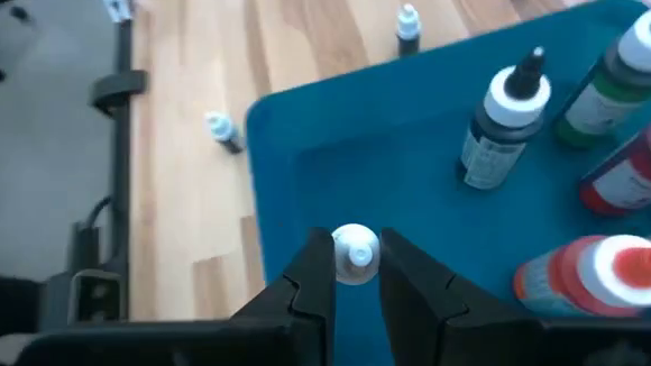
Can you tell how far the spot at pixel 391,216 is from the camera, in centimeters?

~26.4 cm

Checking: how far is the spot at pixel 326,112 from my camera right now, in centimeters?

~26.1 cm

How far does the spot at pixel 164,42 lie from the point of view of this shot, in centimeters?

~37.6 cm

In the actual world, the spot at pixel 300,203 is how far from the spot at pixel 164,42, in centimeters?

~24.2 cm

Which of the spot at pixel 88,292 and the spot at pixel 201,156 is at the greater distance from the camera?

the spot at pixel 201,156

